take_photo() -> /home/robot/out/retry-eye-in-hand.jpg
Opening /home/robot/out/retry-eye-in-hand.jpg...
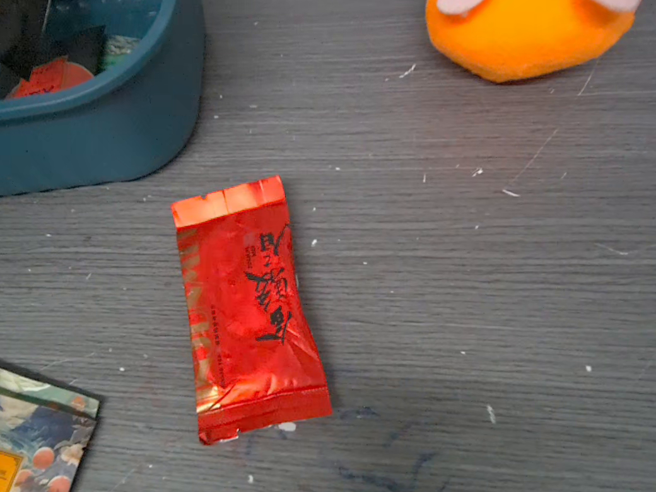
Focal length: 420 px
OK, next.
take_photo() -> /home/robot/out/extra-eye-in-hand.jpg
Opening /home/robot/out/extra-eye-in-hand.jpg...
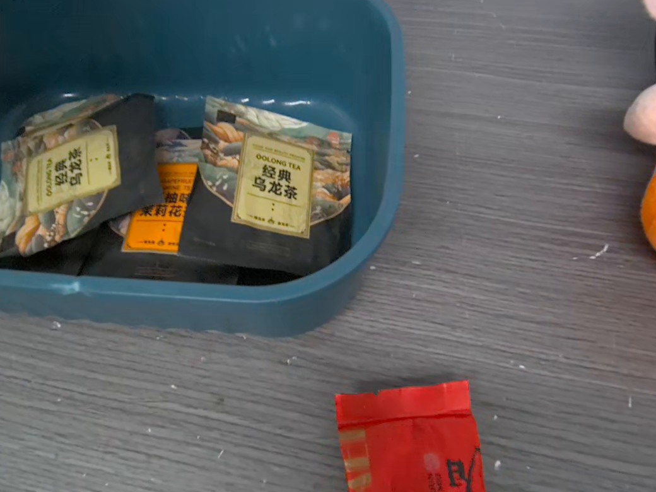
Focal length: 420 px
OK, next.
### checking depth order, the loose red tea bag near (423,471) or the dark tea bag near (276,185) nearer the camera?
The loose red tea bag.

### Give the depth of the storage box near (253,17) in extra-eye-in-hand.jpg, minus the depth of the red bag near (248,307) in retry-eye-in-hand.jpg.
3.9cm.

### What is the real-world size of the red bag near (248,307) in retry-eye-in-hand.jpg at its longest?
About 10.1cm.

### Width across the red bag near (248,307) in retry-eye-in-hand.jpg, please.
About 4.8cm.

